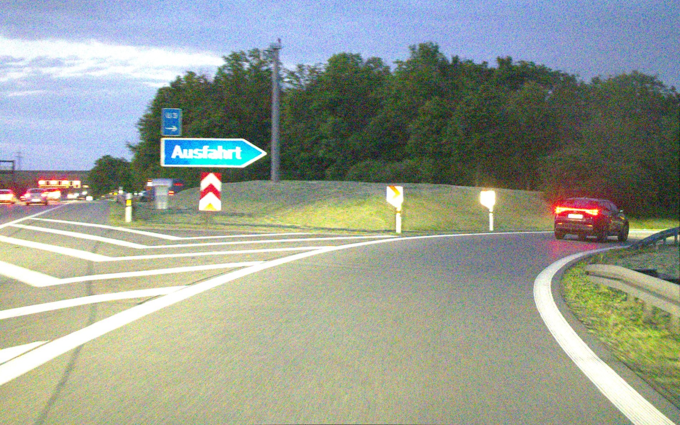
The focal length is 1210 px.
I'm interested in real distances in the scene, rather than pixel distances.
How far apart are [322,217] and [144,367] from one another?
34373mm

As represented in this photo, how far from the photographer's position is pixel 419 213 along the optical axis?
47859 mm

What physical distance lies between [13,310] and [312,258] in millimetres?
10723

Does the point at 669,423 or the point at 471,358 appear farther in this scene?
the point at 471,358

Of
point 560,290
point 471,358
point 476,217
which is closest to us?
point 471,358

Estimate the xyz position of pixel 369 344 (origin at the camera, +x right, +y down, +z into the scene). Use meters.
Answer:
(0.31, 1.30, 11.74)

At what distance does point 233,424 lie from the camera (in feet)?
25.1

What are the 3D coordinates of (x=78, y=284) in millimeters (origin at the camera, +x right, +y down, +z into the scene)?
(-3519, 1034, 16455)

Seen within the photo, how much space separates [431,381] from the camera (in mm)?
9655

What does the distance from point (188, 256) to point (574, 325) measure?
1034cm

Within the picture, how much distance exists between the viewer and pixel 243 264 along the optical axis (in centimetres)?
2147

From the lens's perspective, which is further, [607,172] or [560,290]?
[607,172]

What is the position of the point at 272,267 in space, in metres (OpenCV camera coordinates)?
(-1.14, 1.02, 21.13)

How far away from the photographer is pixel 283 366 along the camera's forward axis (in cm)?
1023

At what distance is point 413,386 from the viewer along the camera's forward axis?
953cm

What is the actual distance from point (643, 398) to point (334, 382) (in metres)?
2.38

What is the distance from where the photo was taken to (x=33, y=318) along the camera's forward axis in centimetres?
1280

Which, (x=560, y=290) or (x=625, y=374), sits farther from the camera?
(x=560, y=290)

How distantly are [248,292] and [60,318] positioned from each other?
400 centimetres

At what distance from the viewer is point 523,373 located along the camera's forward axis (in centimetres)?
1049

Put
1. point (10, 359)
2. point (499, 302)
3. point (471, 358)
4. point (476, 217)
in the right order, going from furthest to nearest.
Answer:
point (476, 217)
point (499, 302)
point (471, 358)
point (10, 359)

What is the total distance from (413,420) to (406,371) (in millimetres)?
2282

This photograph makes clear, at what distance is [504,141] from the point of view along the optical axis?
7229cm
